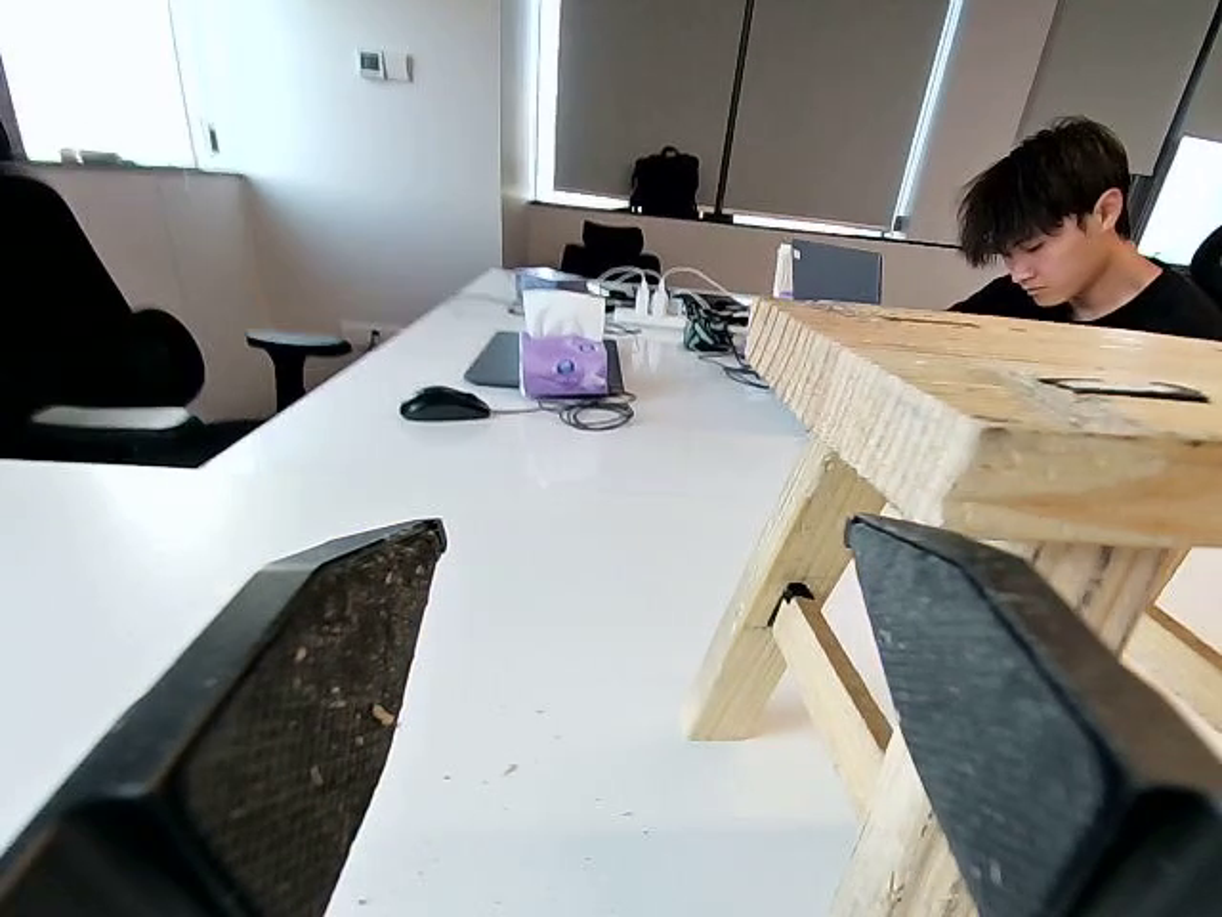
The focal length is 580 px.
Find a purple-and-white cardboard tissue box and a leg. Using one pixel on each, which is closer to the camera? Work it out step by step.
Purple-and-white cardboard tissue box: pixel (562, 367), depth ≈ 76.5 cm
Leg: pixel (799, 549), depth ≈ 24.0 cm
Compare the depths: 24.0 < 76.5
Answer: leg
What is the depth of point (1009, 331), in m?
0.176
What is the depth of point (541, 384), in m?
0.766
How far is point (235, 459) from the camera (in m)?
0.552
